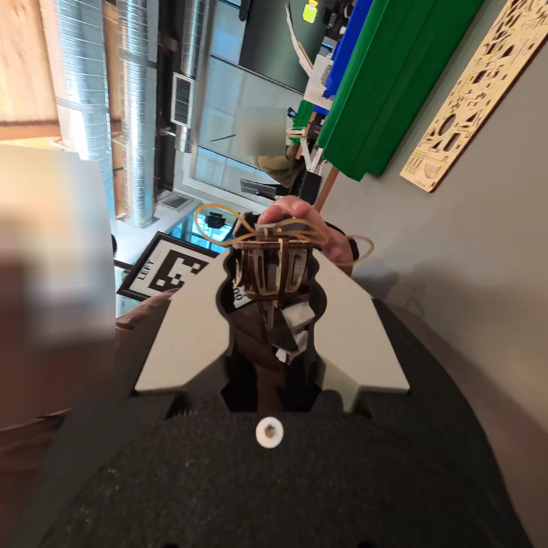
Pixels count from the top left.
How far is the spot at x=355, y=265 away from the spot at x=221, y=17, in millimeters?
about 5685mm
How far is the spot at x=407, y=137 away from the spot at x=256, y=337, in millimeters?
about 384mm
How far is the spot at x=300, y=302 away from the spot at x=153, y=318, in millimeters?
about 140mm
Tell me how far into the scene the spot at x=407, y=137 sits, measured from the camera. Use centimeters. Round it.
about 33cm
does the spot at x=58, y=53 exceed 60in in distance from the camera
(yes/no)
yes
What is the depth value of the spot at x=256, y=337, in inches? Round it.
about 16in
